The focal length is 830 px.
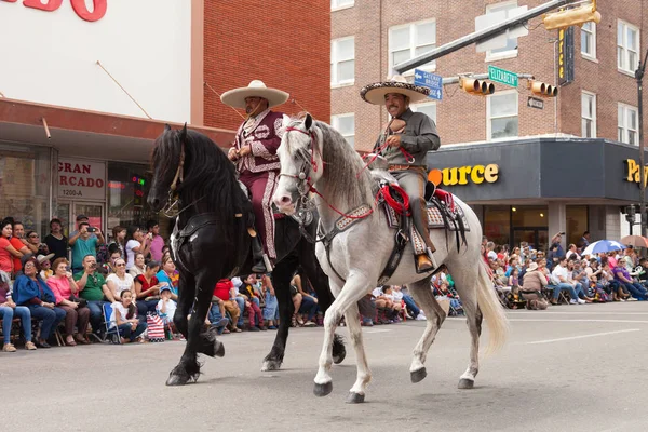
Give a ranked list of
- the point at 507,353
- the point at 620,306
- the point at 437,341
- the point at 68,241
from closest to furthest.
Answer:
the point at 507,353, the point at 437,341, the point at 68,241, the point at 620,306

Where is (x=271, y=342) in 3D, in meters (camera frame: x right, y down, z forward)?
(-0.86, 2.08, 13.55)

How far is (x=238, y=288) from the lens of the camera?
1647 cm

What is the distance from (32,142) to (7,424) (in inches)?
500

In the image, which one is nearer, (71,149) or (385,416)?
(385,416)

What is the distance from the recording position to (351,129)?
3797cm

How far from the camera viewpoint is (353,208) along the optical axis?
23.8 ft

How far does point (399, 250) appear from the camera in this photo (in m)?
7.56

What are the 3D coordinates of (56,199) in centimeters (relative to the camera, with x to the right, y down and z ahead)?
(-608, -38, 1883)

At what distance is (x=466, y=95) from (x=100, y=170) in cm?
1901

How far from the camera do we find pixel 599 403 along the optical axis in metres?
7.15

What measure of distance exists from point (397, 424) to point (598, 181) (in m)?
28.3

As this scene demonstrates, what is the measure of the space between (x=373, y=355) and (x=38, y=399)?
15.6ft

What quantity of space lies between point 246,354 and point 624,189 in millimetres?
26364

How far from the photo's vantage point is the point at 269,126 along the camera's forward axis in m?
9.26

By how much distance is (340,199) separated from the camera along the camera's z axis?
726 centimetres

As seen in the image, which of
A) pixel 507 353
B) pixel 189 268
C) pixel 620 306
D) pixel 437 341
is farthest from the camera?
pixel 620 306

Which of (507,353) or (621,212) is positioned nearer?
(507,353)

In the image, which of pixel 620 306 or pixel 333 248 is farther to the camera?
pixel 620 306

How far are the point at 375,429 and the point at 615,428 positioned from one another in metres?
1.79

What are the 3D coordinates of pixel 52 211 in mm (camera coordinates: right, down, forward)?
(-6145, -110, 18734)

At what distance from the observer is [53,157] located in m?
18.5

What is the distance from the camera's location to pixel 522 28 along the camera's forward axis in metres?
18.4
